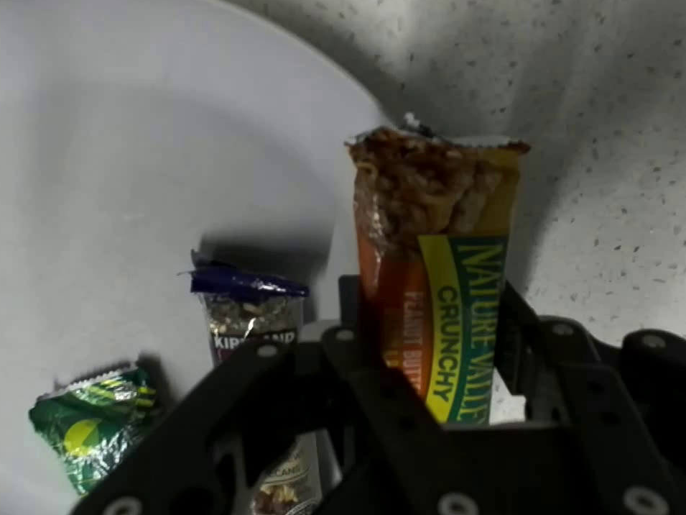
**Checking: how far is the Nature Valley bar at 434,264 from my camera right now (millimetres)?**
Somewhere near 137 millimetres.

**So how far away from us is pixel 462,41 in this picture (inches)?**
I'd say 6.9 inches.

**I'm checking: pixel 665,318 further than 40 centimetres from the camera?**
No

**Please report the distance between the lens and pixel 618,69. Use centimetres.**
About 18.0 centimetres.

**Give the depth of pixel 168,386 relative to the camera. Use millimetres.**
Approximately 221 millimetres.

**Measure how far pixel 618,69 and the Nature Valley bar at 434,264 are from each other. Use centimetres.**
Straight line: 10.5 centimetres.

